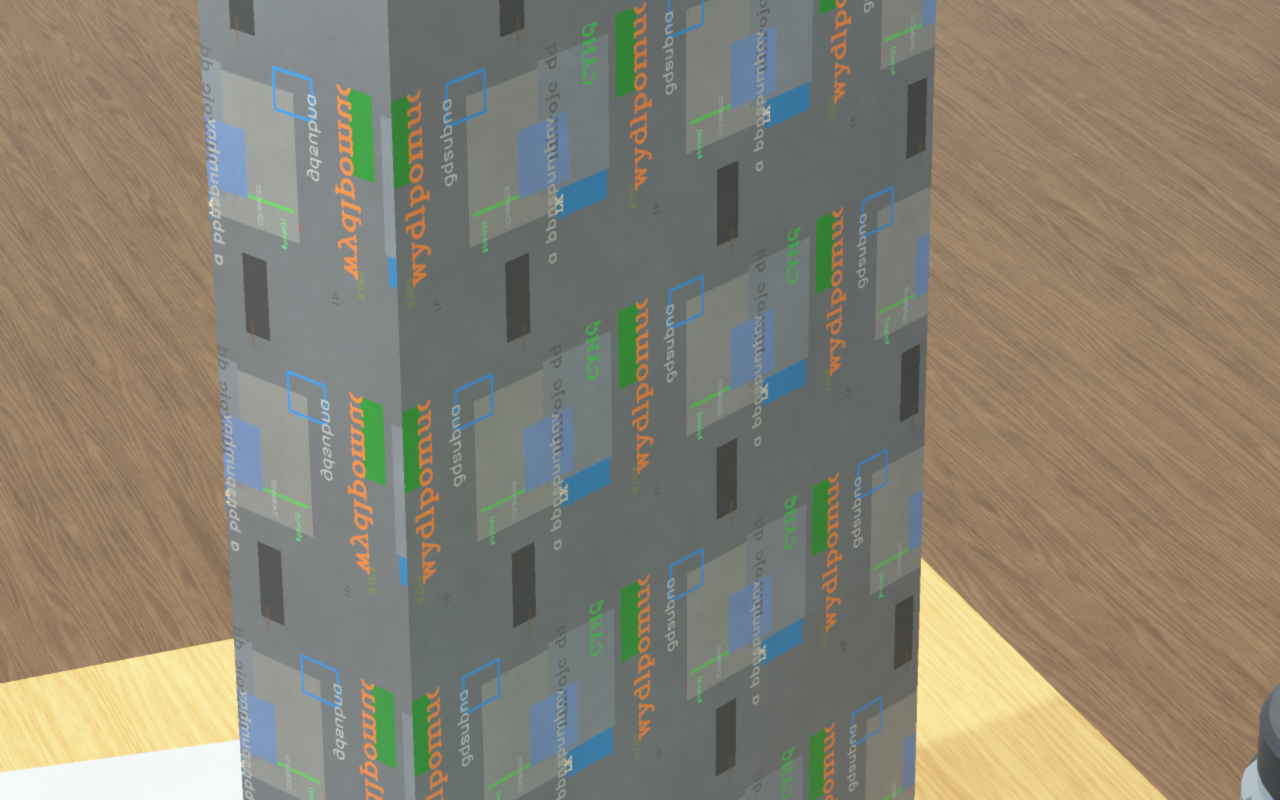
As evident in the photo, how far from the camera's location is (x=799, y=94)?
928 millimetres

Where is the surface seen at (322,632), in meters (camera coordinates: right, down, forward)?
(-0.071, 0.052, 0.896)

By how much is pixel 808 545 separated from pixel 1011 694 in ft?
0.633

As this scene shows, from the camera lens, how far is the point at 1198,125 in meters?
4.090

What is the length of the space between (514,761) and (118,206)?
304.6 cm

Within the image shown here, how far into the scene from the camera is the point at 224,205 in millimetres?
869

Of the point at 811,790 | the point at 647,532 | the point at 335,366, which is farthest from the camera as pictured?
the point at 811,790

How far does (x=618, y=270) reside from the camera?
89.5 centimetres

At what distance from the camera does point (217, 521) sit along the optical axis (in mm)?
3296

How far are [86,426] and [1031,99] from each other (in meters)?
1.179

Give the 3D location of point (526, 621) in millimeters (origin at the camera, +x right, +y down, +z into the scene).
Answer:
(-26, 50, 906)

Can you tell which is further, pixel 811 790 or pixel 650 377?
pixel 811 790

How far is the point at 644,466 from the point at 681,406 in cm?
1.7

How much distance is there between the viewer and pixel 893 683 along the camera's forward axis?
3.382ft

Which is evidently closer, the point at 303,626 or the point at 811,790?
the point at 303,626

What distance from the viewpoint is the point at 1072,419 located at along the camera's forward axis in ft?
11.359

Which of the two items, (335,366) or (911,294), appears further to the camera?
(911,294)

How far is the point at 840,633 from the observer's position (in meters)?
1.005

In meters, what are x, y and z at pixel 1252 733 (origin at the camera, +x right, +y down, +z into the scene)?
(0.456, 0.249, 2.971)

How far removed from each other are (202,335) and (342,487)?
2780 millimetres

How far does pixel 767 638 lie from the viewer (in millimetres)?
981

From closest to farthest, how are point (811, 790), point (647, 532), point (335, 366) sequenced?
point (335, 366), point (647, 532), point (811, 790)

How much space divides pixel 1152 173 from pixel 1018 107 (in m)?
0.218
